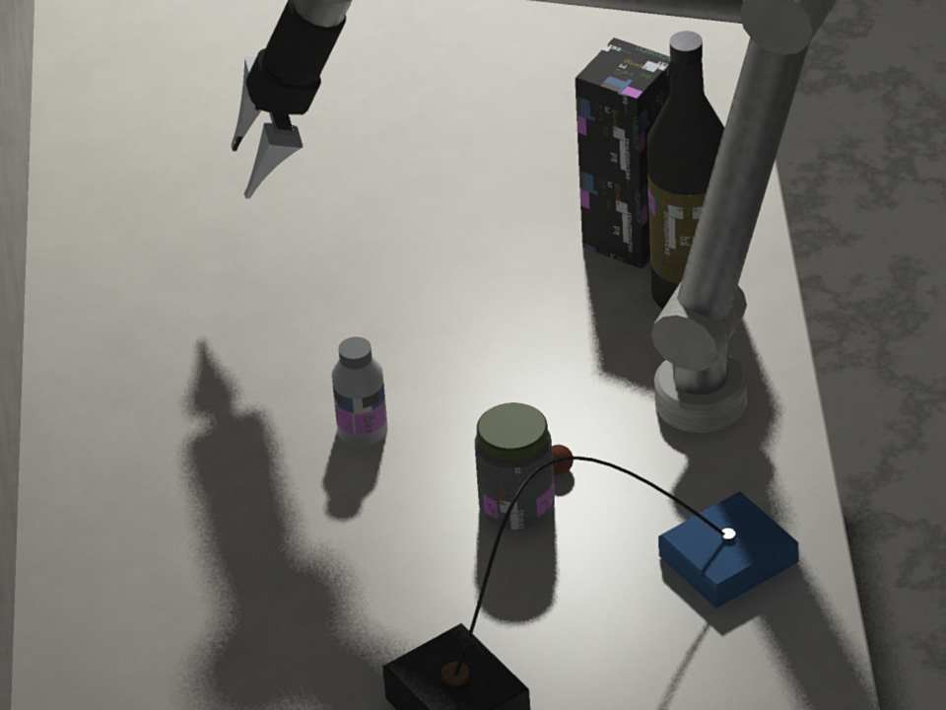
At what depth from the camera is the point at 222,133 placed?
4026 mm

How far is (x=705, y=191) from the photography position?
144.93 inches

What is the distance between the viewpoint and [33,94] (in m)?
4.091

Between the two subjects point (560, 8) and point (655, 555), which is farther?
point (560, 8)

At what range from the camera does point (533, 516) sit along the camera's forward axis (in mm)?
3564

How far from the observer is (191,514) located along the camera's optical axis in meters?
3.616

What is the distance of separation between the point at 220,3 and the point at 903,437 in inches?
40.16

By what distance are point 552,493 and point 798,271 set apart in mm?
1381

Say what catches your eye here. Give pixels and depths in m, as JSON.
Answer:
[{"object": "box", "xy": [618, 147], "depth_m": 3.749}]

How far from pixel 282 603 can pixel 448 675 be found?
21.5 centimetres

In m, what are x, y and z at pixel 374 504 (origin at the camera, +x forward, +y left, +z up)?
(3.613, 0.089, -0.136)

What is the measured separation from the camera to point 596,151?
376.9 centimetres

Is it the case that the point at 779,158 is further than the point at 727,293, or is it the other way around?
the point at 779,158

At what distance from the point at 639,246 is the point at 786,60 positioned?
503mm

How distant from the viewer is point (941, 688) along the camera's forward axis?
436.4 cm

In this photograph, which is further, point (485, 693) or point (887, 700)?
point (887, 700)

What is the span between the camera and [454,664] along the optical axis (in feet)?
11.121

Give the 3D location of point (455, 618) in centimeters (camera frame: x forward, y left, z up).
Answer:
(349.9, 1.5, -23.2)
